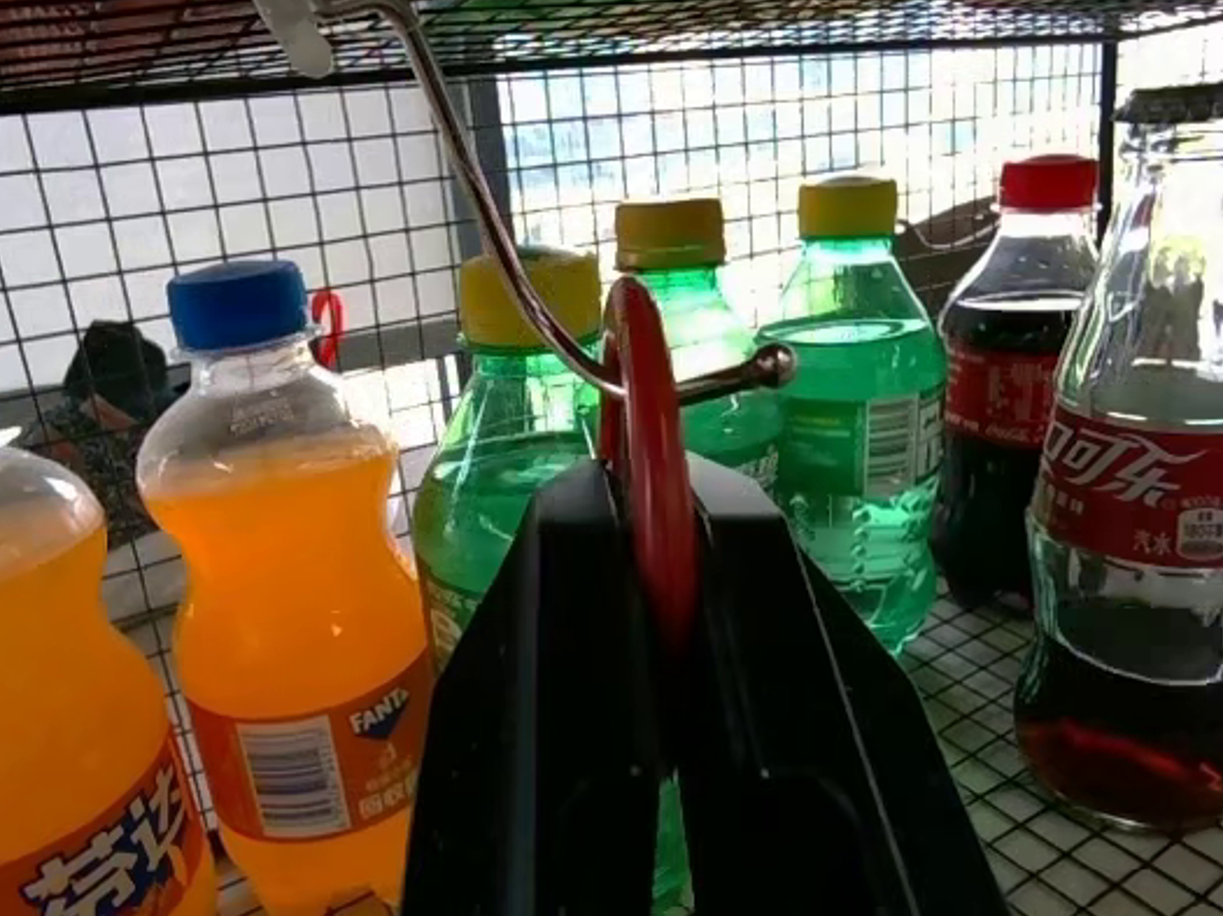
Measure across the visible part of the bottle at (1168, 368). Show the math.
True span ≈ 18.7 cm
Edge pixels: (1138, 826), (1188, 87)
Apparent span = sqrt((1188 - 1138)^2 + (826 - 87)^2) = 741 px
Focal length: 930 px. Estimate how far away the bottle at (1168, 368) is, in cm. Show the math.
Depth = focal length * true span / apparent span = 930 * 18.7 / 741 = 23.5 cm
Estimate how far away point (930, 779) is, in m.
0.060
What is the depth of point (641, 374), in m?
0.076
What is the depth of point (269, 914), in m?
0.230
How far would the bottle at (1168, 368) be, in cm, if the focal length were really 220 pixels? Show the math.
Depth = focal length * true span / apparent span = 220 * 18.7 / 741 = 5.6 cm
